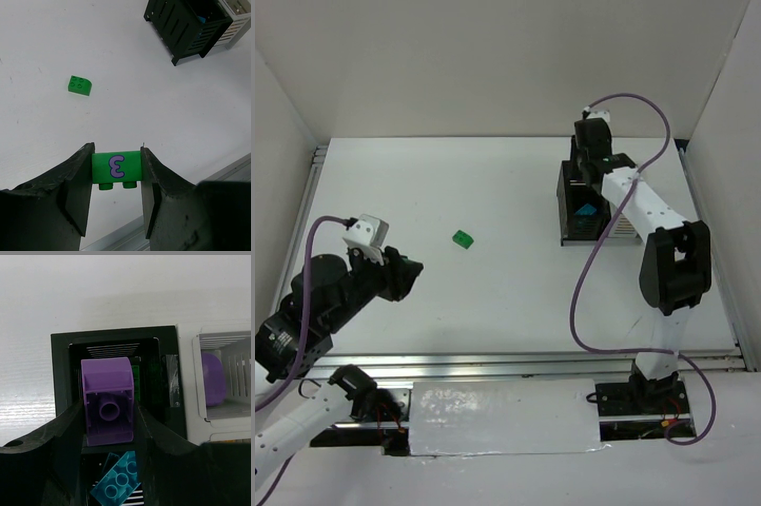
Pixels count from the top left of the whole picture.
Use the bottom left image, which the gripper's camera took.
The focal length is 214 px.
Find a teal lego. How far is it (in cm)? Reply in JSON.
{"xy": [120, 484], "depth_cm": 21.4}
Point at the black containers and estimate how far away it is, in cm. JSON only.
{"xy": [61, 379], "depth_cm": 17.7}
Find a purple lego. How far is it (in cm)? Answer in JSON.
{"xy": [108, 404], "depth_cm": 15.2}
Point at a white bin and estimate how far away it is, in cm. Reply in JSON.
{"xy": [194, 385], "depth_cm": 18.0}
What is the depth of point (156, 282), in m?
0.316
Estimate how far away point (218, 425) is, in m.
0.178
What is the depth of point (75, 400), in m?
0.180
